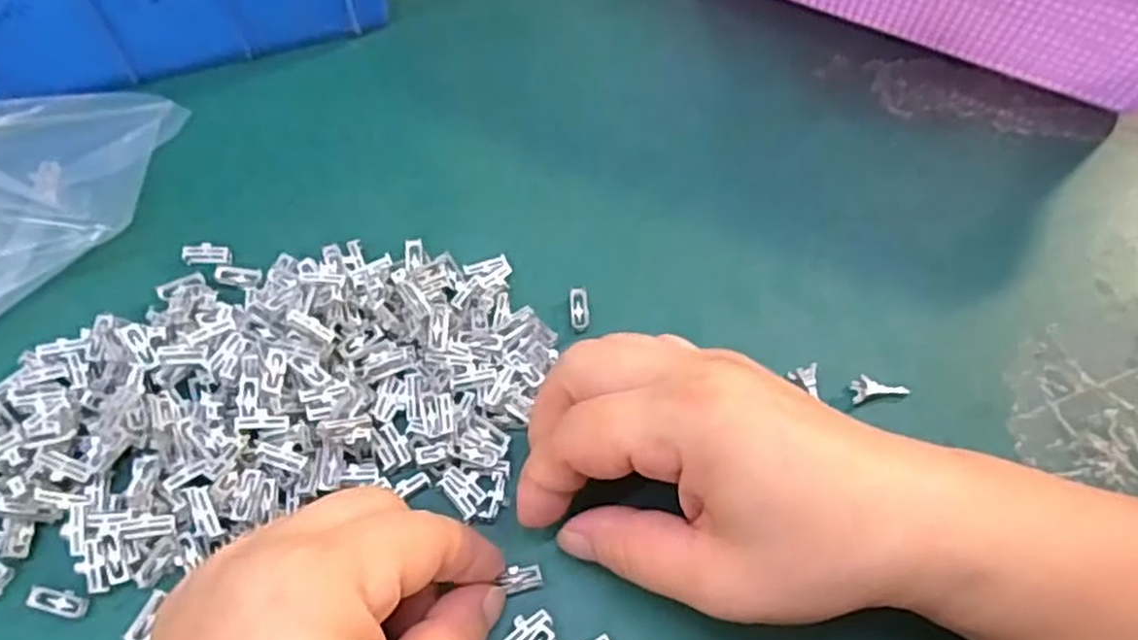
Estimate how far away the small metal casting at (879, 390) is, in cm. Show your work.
Edges: (851, 400), (909, 390)
Real span ≈ 2.1 cm
Span in the image = √((909 - 851)² + (400 - 390)²) = 59 px
Focal length ≈ 780 px
Distance = focal length · real span / span in the image = 780 · 2.1 / 59 = 27.8 cm
